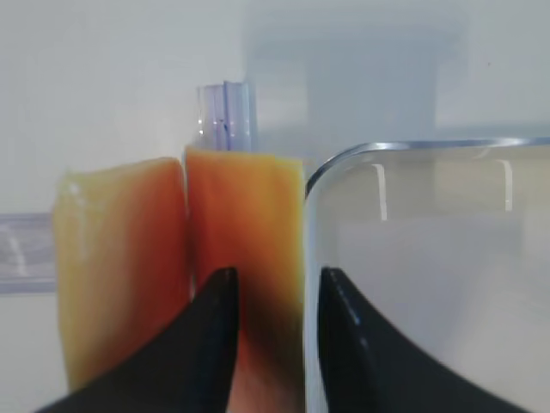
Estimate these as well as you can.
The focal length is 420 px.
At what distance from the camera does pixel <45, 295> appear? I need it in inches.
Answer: 7.3 inches
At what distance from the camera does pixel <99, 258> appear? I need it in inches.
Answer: 3.4 inches
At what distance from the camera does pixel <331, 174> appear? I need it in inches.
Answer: 6.9 inches
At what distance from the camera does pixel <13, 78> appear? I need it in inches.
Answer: 6.6 inches
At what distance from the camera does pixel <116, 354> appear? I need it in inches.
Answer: 3.6 inches
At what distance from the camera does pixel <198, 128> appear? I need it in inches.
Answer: 6.7 inches
